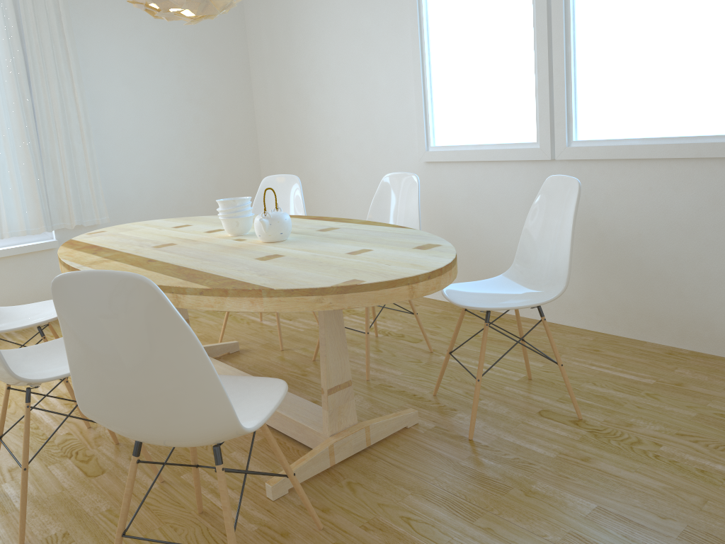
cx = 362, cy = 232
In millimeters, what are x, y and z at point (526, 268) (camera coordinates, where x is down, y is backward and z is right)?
(150, -2577, 674)

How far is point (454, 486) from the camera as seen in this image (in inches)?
78.1

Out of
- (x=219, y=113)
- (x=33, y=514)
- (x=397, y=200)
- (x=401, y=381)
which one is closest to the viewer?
(x=33, y=514)

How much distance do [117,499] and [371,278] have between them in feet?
3.81

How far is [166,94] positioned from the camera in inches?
187

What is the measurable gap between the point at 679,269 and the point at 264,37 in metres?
3.52

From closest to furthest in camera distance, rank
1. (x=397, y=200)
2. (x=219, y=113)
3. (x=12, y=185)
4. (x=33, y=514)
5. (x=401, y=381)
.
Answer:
(x=33, y=514), (x=401, y=381), (x=397, y=200), (x=12, y=185), (x=219, y=113)

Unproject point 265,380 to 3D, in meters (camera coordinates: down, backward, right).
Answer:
(0.41, -1.74, -0.27)

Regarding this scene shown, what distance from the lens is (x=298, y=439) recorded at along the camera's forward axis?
233 centimetres

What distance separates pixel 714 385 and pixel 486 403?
928mm

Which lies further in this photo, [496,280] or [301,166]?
[301,166]

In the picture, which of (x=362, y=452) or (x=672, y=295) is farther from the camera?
(x=672, y=295)

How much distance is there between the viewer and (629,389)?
101 inches

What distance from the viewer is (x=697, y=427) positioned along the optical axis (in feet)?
7.32

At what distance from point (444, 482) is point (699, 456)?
0.84 m

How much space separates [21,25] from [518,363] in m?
3.66

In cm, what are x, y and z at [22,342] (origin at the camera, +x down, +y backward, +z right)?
(68, -385, -209)

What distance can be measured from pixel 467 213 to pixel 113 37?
9.19 ft

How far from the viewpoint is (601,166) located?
10.2 ft

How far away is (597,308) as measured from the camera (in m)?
3.24

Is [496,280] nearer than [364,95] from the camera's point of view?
Yes

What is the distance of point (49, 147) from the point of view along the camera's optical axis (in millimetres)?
4158

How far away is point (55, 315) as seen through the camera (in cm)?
261
